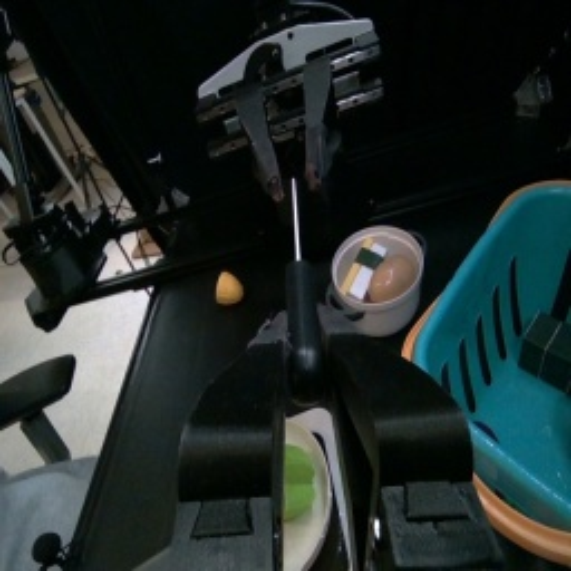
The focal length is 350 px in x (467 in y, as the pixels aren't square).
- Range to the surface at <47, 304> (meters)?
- approx. 0.600 meters
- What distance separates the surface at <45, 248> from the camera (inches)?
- approx. 22.5 inches
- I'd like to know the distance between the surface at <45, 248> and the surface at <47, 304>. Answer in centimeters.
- approx. 7.8 centimeters
